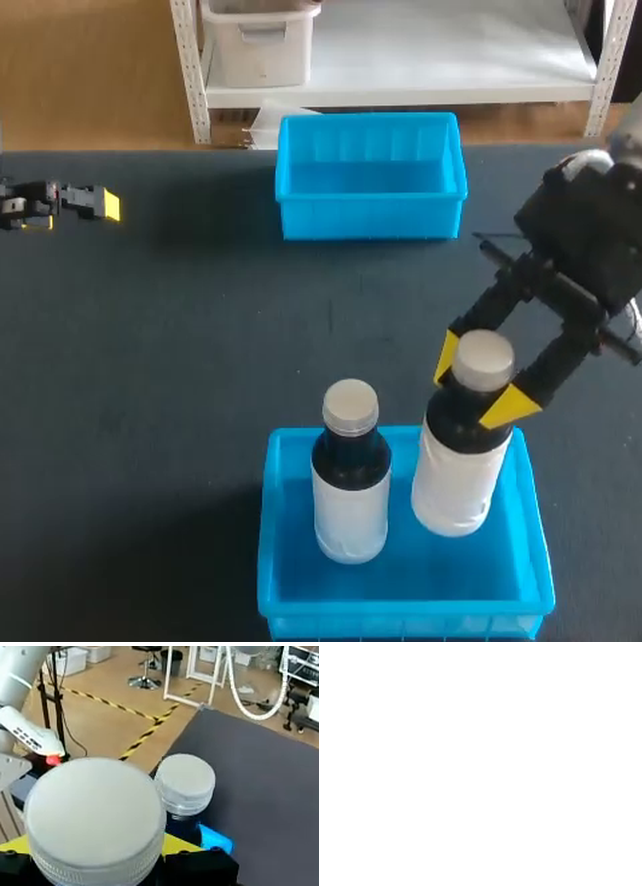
How big is the depth gap between the point at x=7, y=839 and the grey cap seen at x=93, y=826?
The gap is 0.48 meters.
How big is the depth gap between the point at x=117, y=665 and the point at x=301, y=779?
The gap is 2.40 meters.
How big is the depth gap between the point at x=174, y=692 and the point at x=276, y=835?
The gap is 2.13 meters.
